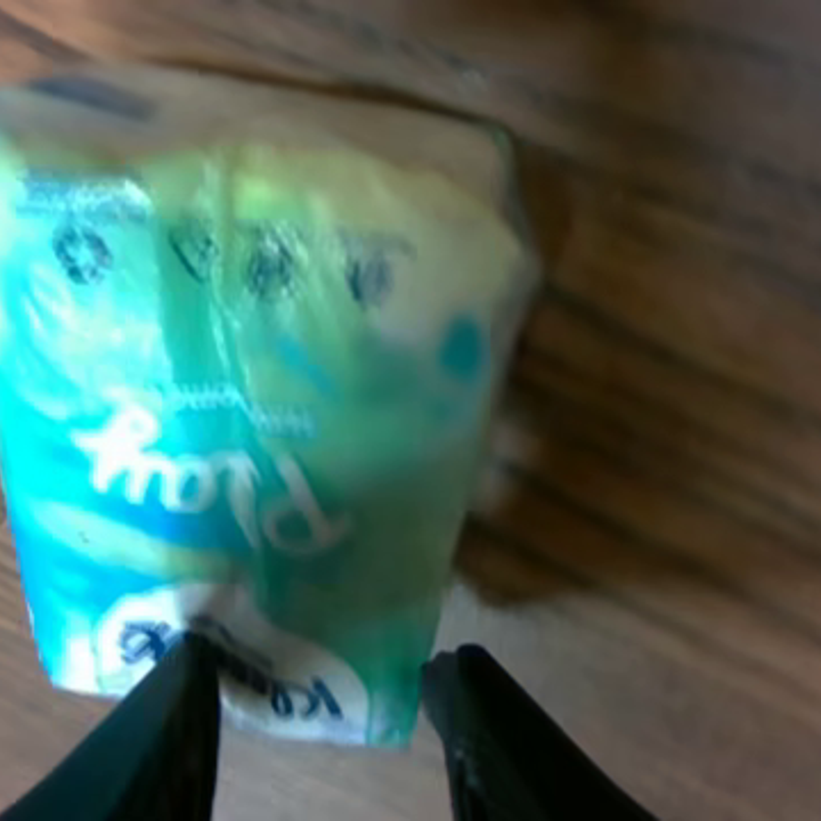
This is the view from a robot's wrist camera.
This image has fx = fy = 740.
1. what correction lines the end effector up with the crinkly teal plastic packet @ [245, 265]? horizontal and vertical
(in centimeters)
0.8 cm to the left and 5.5 cm up, roughly.
